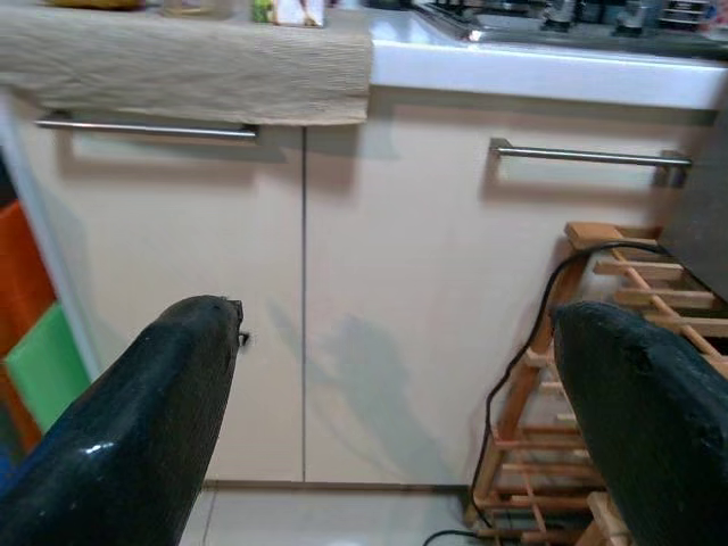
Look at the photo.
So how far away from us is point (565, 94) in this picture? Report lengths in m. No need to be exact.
0.43 m from the camera.
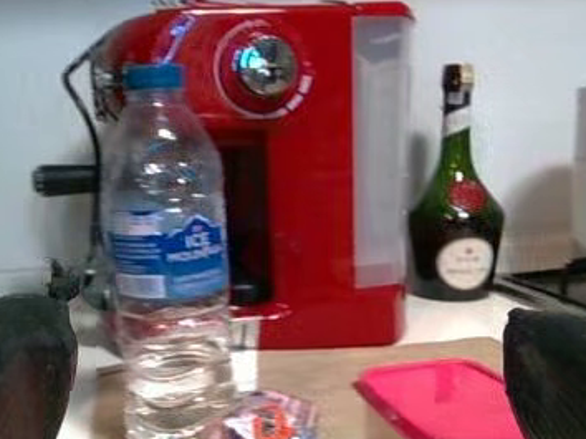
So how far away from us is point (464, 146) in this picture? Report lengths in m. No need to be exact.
0.71 m from the camera.
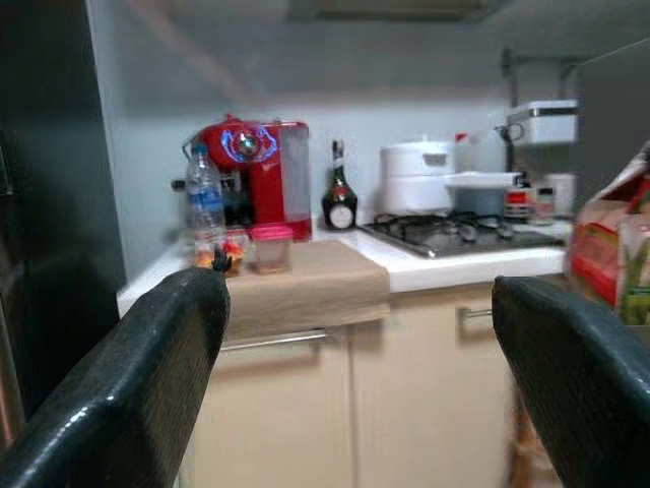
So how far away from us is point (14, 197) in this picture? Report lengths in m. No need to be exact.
0.60 m from the camera.
